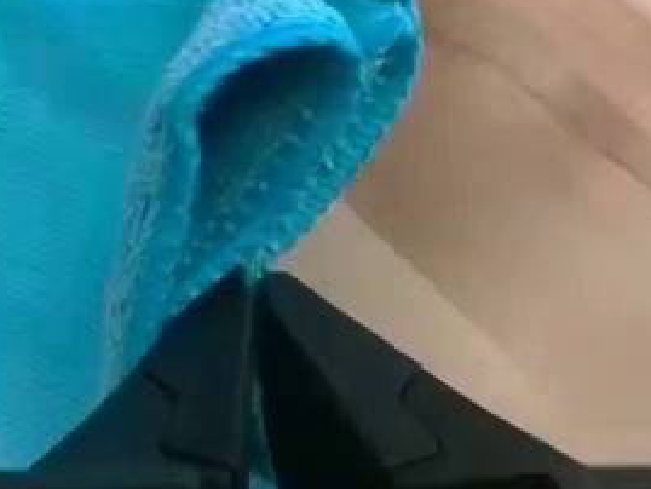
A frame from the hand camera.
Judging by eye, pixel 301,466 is 8 cm from the camera.
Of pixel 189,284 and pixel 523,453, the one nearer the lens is pixel 523,453.
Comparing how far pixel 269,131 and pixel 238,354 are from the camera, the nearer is pixel 238,354.
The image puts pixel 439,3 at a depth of 14 cm.
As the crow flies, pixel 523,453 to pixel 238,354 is 3 cm.
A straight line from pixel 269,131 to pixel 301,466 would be 5 cm long.
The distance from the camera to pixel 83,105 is 13 cm.
